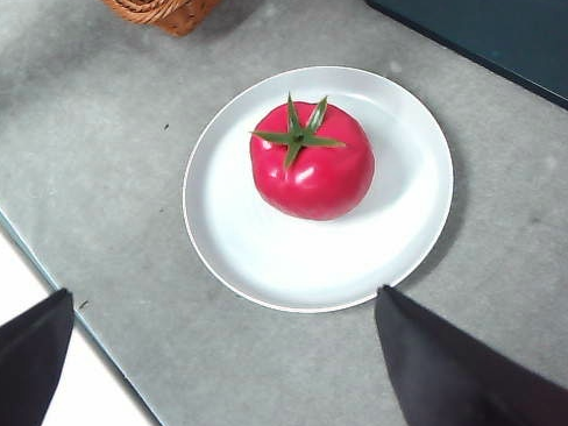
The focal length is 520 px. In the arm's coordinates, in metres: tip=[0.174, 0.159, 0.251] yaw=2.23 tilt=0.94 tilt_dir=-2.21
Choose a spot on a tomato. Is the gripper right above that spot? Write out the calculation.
Tomato: at (312, 155)
Where the gripper would land: (355, 411)
Offset right in the picture ~ 0.000 m
Offset up in the picture ~ 0.135 m
Picture right, in the arm's axes = (cos(yaw), sin(yaw)) = (cos(2.23), sin(2.23)) = (-0.612, 0.790)
Picture up, in the arm's axes = (-sin(yaw), cos(yaw)) = (-0.790, -0.612)
Move = offset right * picture right + offset up * picture up = 0.000 * (-0.612, 0.790) + 0.135 * (-0.790, -0.612) = (-0.107, -0.083) m
Target = tip + move = (0.174, 0.159) + (-0.107, -0.083) = (0.067, 0.076) m
Length of the move = sqrt((-0.107)**2 + (-0.083)**2) = 0.135 m
Lined up (within 0.02 m)? 0.135 >= 0.02, so no
